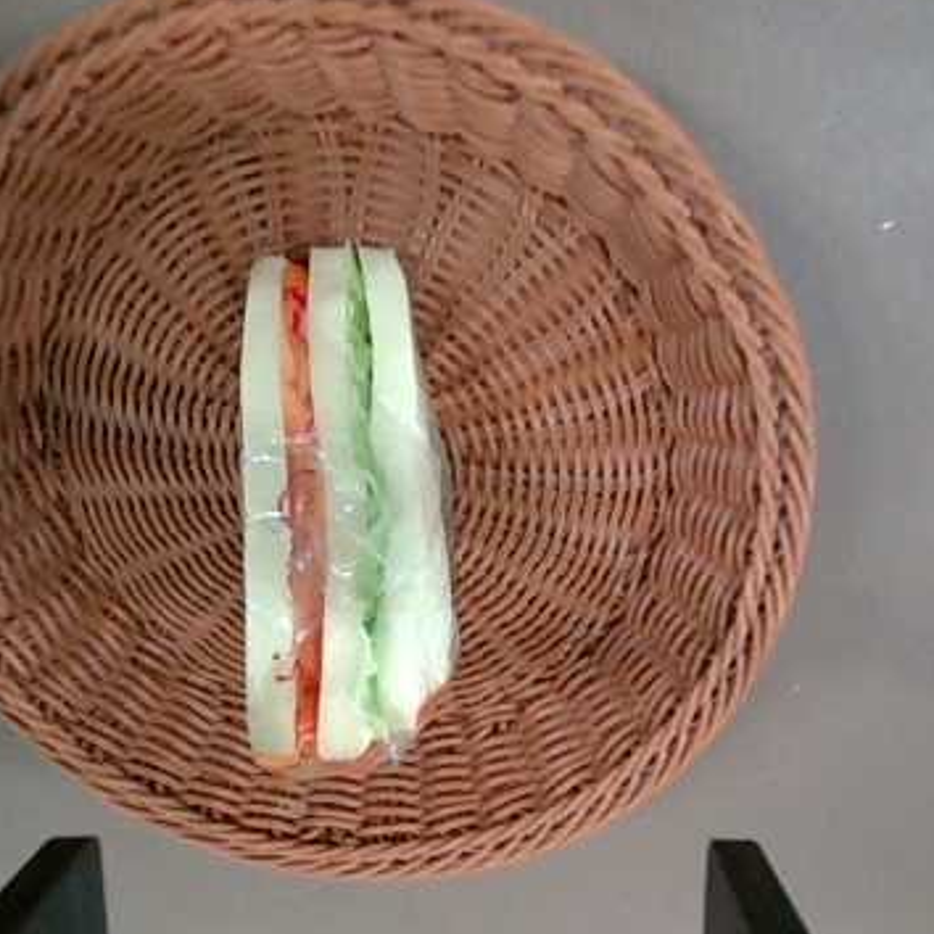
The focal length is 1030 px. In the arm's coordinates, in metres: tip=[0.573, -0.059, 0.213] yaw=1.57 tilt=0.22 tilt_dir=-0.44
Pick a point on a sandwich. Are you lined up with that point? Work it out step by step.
Sandwich: pixel (352, 631)
Spot straight below the gripper: (504, 476)
Error right in the image ~ -0.032 m
Error up in the image ~ -0.014 m
Image right, in the arm's axes = (cos(yaw), sin(yaw)) = (cos(1.57), sin(1.57)) = (0.001, 1.000)
Image up, in the arm's axes = (-sin(yaw), cos(yaw)) = (-1.000, 0.001)
Move = error right * image right + error up * image up = -0.032 * (0.001, 1.000) + (-0.014) * (-1.000, 0.001) = (0.014, -0.032) m
Goal = tip + move = (0.573, -0.059) + (0.014, -0.032) = (0.587, -0.091) m
Distance to move = sqrt(0.014**2 + (-0.032)**2) = 0.035 m
Lined up (within 0.02 m)? 0.035 >= 0.02, so no
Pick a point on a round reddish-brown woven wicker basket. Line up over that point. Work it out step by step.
Round reddish-brown woven wicker basket: pixel (222, 117)
Spot straight below the gripper: (504, 476)
Error right in the image ~ -0.084 m
Error up in the image ~ 0.112 m
Image right, in the arm's axes = (cos(yaw), sin(yaw)) = (cos(1.57), sin(1.57)) = (0.001, 1.000)
Image up, in the arm's axes = (-sin(yaw), cos(yaw)) = (-1.000, 0.001)
Move = error right * image right + error up * image up = -0.084 * (0.001, 1.000) + 0.112 * (-1.000, 0.001) = (-0.112, -0.084) m
Goal = tip + move = (0.573, -0.059) + (-0.112, -0.084) = (0.461, -0.143) m
Distance to move = sqrt((-0.112)**2 + (-0.084)**2) = 0.140 m
Lined up before moving (within 0.02 m)? 0.140 >= 0.02, so no
